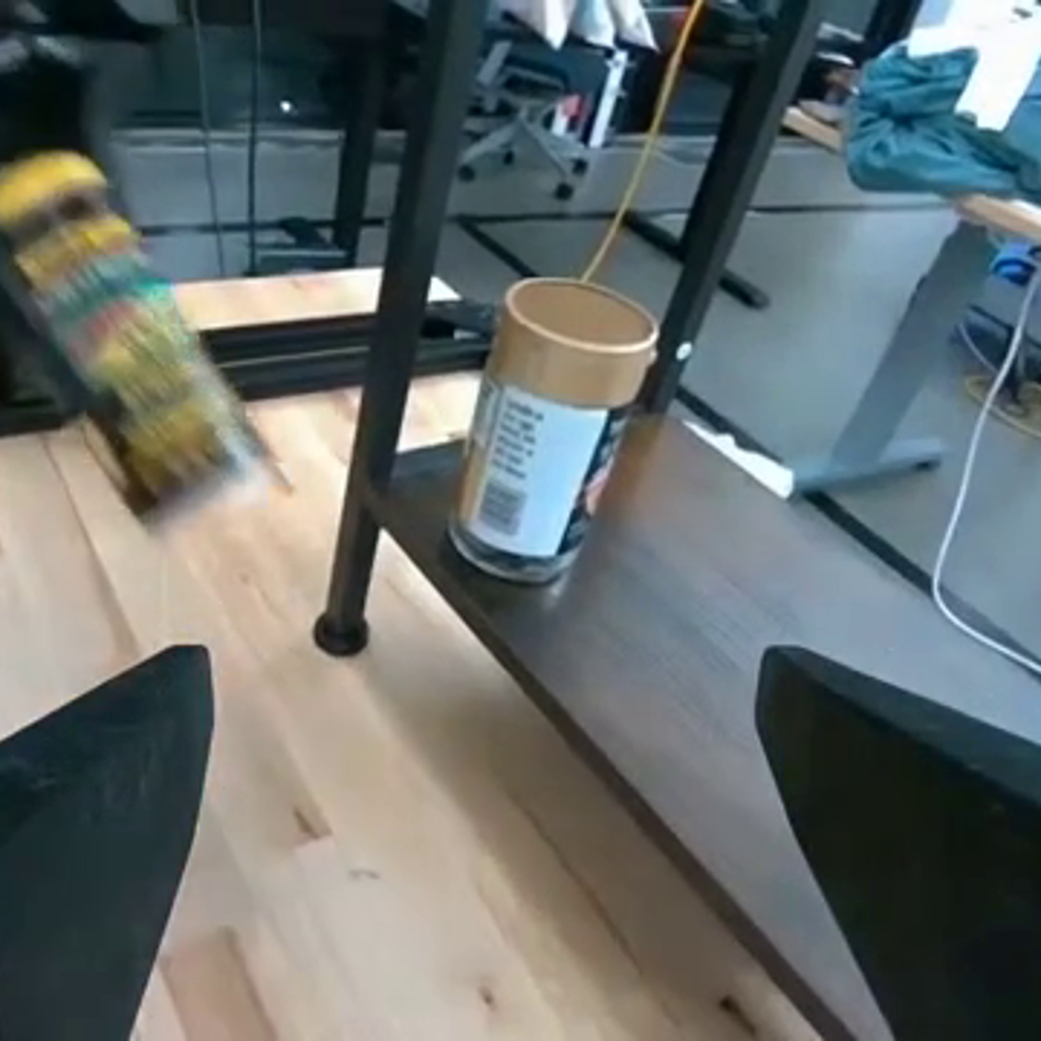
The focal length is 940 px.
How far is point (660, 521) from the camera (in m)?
0.445
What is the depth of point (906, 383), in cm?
213.1
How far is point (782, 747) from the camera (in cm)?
10.1
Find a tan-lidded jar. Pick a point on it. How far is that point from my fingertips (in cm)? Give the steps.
Where the fingertips would meet: pixel (494, 685), depth ~ 10.9 cm
Tan-lidded jar: pixel (573, 336), depth ~ 35.1 cm
Ahead = object depth - fingertip depth = 35.1 - 10.9 = 24.2 cm
Right of the fingertips ~ 5.3 cm
Down from the fingertips ~ -8.9 cm
Total distance = sqrt(ahead**2 + right**2 + down**2) = sqrt(24.2**2 + 5.3**2 + (-8.9)**2) = 26.3 cm
